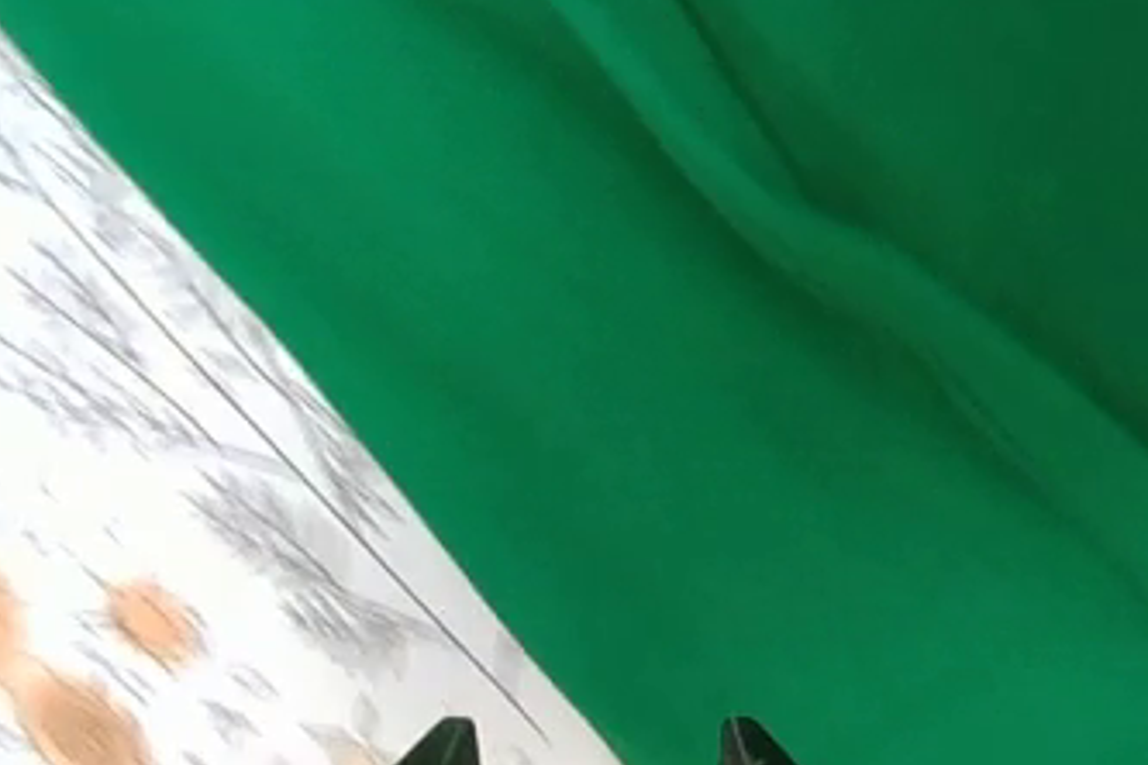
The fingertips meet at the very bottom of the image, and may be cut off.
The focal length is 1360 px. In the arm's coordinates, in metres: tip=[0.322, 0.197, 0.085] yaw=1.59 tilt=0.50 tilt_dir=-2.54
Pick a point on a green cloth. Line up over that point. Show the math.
Green cloth: pixel (1001, 256)
Going straight down, the gripper lands at: (732, 508)
Offset right in the picture ≈ 0.036 m
Offset up in the picture ≈ 0.041 m
Picture right, in the arm's axes = (cos(yaw), sin(yaw)) = (cos(1.59), sin(1.59)) = (-0.019, 1.000)
Picture up, in the arm's axes = (-sin(yaw), cos(yaw)) = (-1.000, -0.019)
Move = offset right × picture right + offset up × picture up = 0.036 × (-0.019, 1.000) + 0.041 × (-1.000, -0.019) = (-0.042, 0.035) m
New position = tip + move = (0.322, 0.197) + (-0.042, 0.035) = (0.280, 0.232) m
Distance to move = √((-0.042)² + 0.035²) = 0.055 m
Lined up before moving (within 0.02 m)? 0.055 ≥ 0.02, so no
